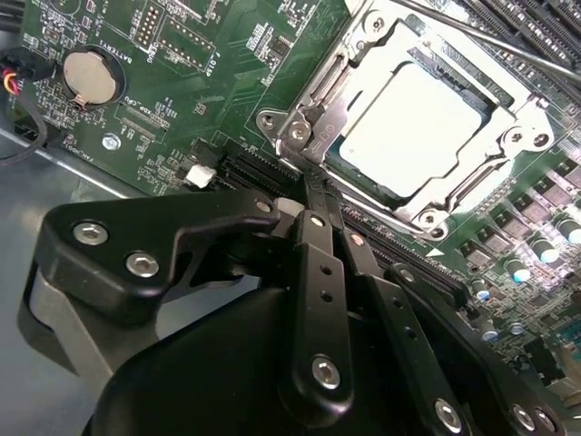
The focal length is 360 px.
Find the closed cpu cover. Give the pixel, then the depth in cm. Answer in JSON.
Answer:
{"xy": [363, 64], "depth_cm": 12.6}

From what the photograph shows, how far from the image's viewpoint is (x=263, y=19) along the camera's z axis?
0.127m

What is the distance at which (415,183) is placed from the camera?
0.148 metres

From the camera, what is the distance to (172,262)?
74 mm

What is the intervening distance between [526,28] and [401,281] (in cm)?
9.5

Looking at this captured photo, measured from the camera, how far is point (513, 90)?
0.131m

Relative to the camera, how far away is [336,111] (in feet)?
0.443

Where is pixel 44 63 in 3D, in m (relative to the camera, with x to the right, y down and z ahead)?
(-0.094, -0.059, 0.138)

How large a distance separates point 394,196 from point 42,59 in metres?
0.152

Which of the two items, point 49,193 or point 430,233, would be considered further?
point 430,233

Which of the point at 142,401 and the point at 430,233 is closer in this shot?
the point at 142,401

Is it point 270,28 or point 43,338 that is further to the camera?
point 270,28

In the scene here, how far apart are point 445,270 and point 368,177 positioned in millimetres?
70

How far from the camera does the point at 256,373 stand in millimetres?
65

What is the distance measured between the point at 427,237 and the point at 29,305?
153mm

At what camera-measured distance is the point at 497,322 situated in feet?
0.654

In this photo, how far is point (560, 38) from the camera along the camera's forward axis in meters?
0.121

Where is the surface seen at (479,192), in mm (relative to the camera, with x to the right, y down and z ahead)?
(82, -10, 154)
